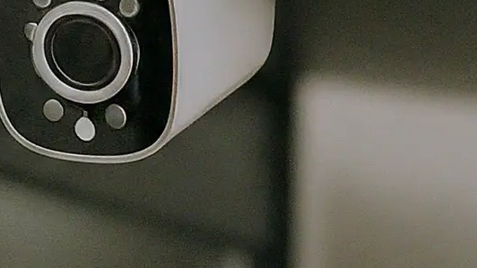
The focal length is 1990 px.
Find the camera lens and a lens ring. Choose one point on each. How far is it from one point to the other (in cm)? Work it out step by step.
Camera lens: at (83, 51), depth: about 54.8 cm
Lens ring: at (56, 78), depth: about 55.1 cm
Offset in the image plane: about 1.0 cm
Depth offset = 55.1 - 54.8 = 0.3 cm
Distance = sqrt(offset in the image plane^2 + depth offset^2) = sqrt(1.0^2 + 0.3^2) = 1.0 cm
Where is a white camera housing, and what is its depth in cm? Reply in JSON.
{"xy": [129, 18], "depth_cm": 54.7}
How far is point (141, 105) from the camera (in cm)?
55.5
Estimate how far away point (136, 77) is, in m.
0.55
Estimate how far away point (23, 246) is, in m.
0.65
